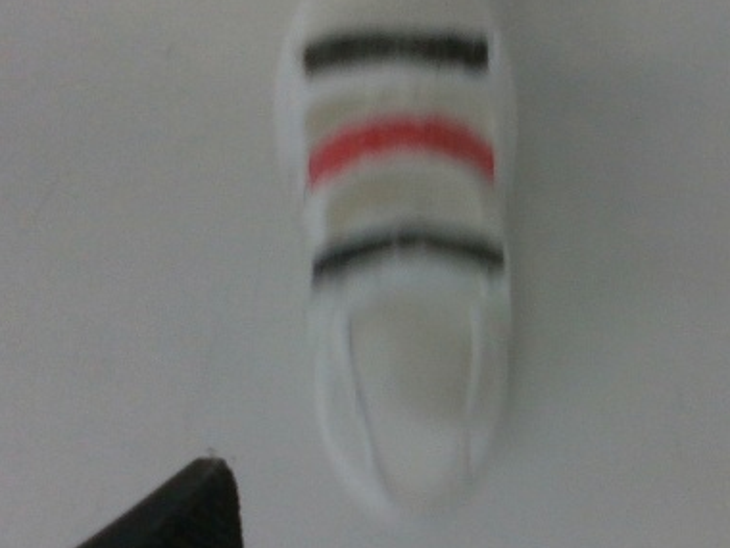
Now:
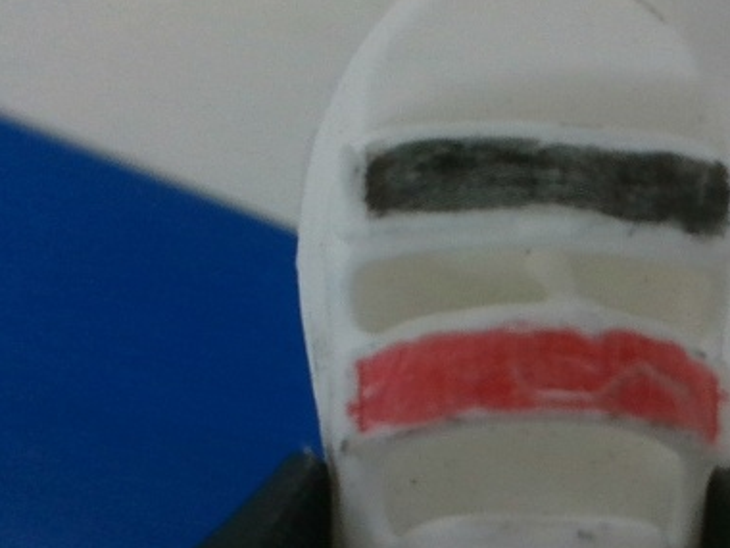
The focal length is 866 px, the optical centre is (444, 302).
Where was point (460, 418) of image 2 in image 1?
moved
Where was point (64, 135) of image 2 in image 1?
out of view
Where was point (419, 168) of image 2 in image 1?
moved
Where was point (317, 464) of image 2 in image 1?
on the gripper
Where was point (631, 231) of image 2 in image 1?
moved
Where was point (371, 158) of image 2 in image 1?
moved
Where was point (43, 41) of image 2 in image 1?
out of view
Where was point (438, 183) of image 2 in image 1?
moved
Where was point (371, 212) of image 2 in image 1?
moved
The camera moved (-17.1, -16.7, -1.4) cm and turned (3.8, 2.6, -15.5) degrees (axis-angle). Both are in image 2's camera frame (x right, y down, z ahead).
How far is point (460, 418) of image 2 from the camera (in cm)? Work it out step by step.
Same point in image 1: it moved, so can't triangulate
Depth by eye ≈ 8.8 cm
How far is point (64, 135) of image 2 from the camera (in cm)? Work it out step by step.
Same point in image 1: out of view, so can't triangulate
Depth by eye ≈ 20.3 cm
